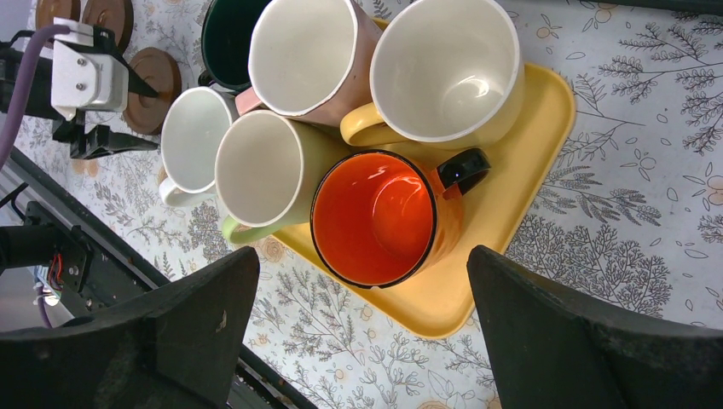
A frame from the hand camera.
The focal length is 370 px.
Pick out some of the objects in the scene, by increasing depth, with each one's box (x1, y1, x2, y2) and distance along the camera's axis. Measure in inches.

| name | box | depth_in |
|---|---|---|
| pink mug | [236, 0, 382, 127] | 9.7 |
| yellow mug | [340, 0, 524, 150] | 10.7 |
| white mug | [215, 110, 349, 245] | 10.7 |
| yellow tray | [274, 63, 576, 338] | 11.8 |
| dark green mug | [198, 0, 270, 91] | 12.0 |
| orange mug | [311, 148, 490, 289] | 12.3 |
| white mug | [159, 87, 239, 207] | 12.6 |
| brown round coaster | [123, 47, 182, 135] | 18.2 |

